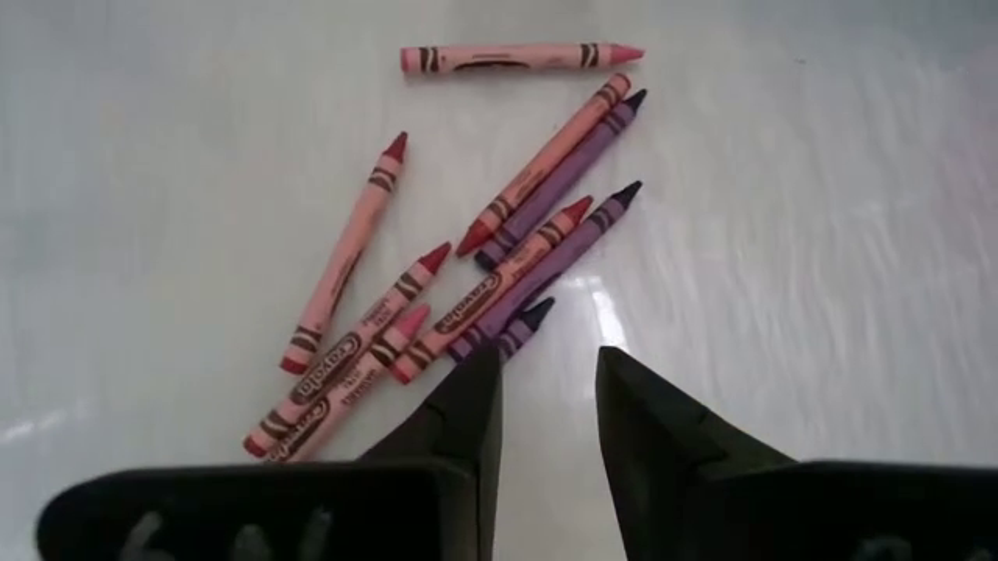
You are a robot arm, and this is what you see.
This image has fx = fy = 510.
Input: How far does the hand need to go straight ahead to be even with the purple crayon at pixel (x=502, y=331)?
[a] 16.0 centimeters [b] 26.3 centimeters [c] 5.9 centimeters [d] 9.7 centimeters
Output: c
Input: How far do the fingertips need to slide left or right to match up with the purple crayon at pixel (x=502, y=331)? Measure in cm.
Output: 1.0 centimeters to the left
